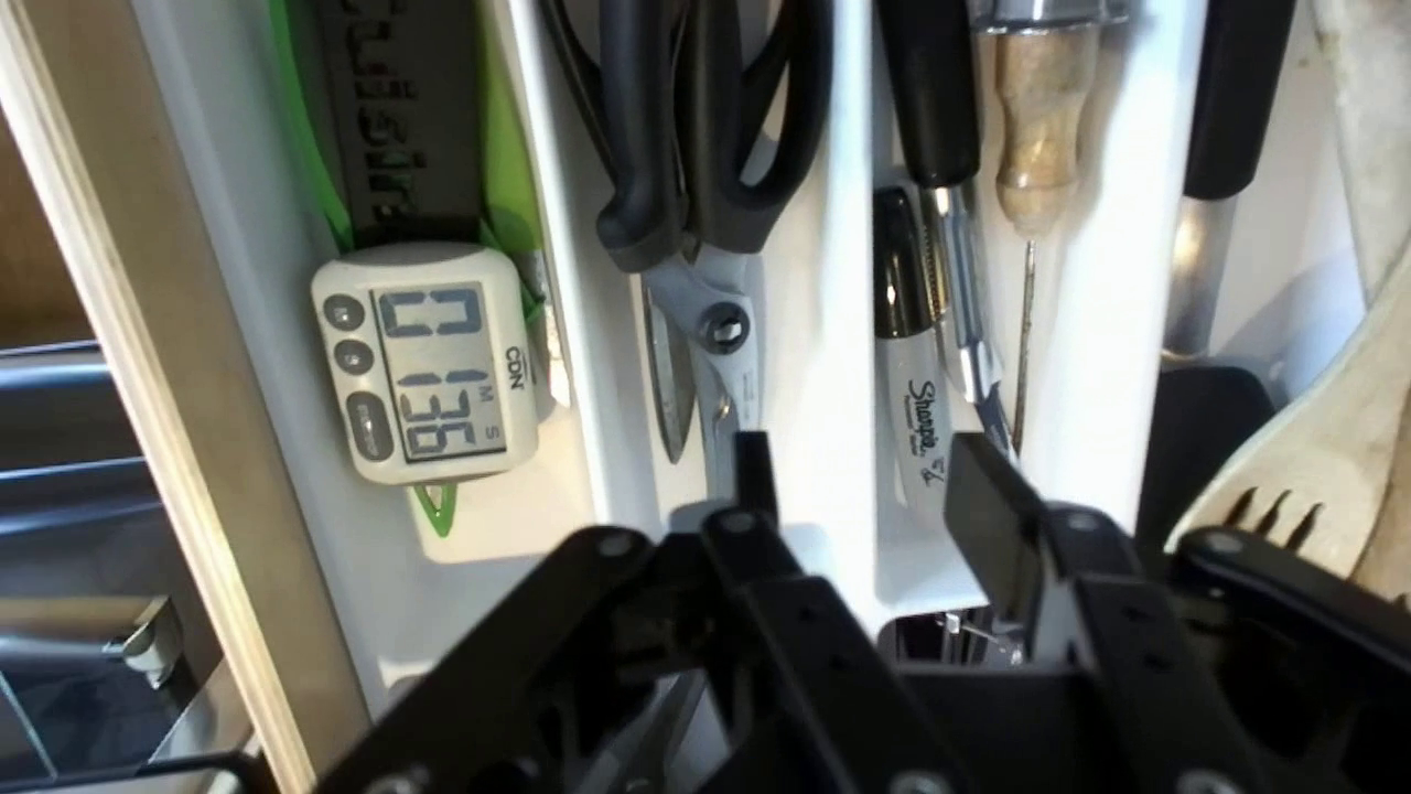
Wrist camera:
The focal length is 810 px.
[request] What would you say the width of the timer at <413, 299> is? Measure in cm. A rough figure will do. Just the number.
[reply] 6
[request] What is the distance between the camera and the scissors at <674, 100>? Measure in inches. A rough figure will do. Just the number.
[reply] 9
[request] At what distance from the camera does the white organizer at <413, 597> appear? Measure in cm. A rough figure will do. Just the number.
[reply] 32
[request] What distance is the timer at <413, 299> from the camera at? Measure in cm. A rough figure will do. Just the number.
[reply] 26
